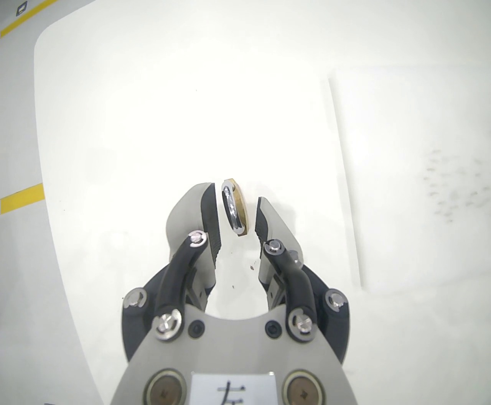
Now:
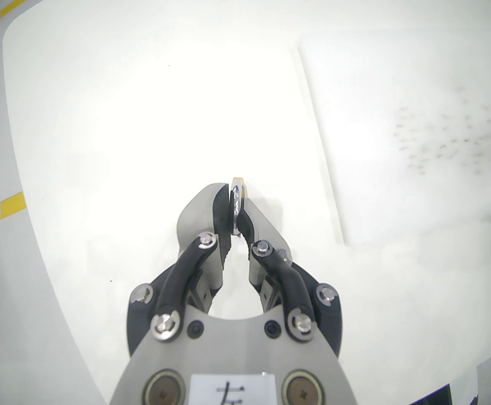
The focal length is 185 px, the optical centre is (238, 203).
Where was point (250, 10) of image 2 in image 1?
[282, 35]
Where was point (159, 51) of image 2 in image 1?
[187, 73]
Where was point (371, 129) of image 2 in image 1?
[400, 170]
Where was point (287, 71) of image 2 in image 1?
[316, 103]
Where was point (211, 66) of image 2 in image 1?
[238, 92]
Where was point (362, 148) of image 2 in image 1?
[389, 190]
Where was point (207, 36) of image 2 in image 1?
[236, 61]
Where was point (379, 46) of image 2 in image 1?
[415, 81]
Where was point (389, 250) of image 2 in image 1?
[406, 298]
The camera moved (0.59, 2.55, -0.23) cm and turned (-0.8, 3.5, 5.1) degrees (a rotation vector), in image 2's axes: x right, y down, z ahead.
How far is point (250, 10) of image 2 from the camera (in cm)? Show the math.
Same point in image 1: (282, 35)
Lens distortion: too large to triangulate
Estimated depth ≈ 17.0 cm
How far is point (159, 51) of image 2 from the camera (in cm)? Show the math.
Same point in image 1: (187, 73)
Lens distortion: too large to triangulate
Estimated depth ≈ 17.3 cm
